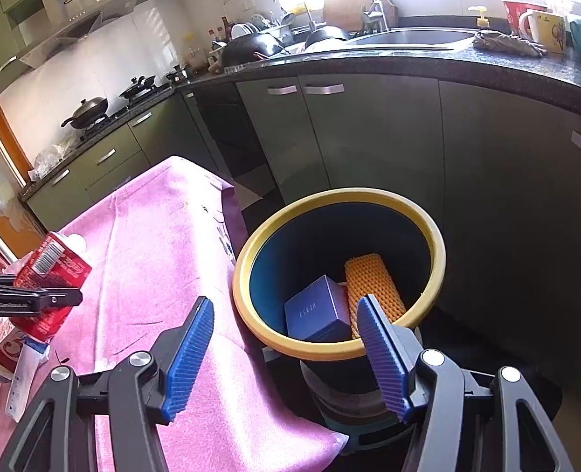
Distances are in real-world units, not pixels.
d(the point at (x=422, y=253), the point at (x=423, y=141)) ... 12 inches.
nearer item, the point at (x=422, y=253) vs the point at (x=474, y=292) ... The point at (x=422, y=253).
range delta the point at (x=179, y=159) minus the point at (x=186, y=235) ... 7 inches.
range to the point at (x=297, y=239) ... 16 inches.
